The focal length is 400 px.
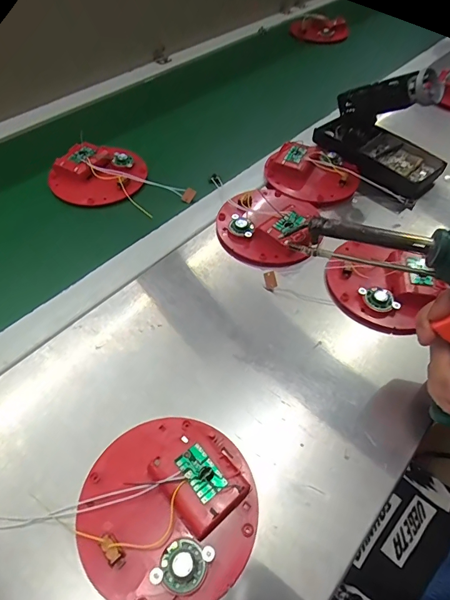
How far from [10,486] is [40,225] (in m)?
0.389

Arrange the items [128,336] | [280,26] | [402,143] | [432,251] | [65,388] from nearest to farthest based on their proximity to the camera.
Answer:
[432,251] → [65,388] → [128,336] → [402,143] → [280,26]

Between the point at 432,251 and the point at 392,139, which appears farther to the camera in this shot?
the point at 392,139

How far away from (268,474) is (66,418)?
0.542 feet

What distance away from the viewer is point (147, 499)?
0.276m

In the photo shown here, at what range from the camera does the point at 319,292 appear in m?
0.430

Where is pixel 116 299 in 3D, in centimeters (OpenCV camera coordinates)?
(-10.7, 0.0, 39.2)

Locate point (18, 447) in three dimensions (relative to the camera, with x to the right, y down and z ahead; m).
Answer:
(-0.159, 0.113, 0.305)

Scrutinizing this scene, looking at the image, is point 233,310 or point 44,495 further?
point 233,310

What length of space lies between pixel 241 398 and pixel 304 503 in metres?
0.089

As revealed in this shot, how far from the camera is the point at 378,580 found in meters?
0.359

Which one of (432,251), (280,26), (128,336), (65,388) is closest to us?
(432,251)

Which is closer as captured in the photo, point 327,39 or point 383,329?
point 383,329

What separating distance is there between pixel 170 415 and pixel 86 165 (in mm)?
348

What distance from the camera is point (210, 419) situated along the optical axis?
315mm

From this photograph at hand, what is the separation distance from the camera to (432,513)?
0.372 metres

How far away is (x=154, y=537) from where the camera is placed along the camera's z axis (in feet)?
0.868

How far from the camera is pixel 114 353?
35.6 cm

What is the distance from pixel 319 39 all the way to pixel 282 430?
3.101ft

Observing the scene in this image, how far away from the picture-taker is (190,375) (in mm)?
347

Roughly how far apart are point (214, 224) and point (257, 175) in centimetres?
12.3

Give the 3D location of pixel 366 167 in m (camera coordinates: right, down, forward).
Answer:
(0.186, -0.174, 0.520)

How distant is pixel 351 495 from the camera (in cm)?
28.7
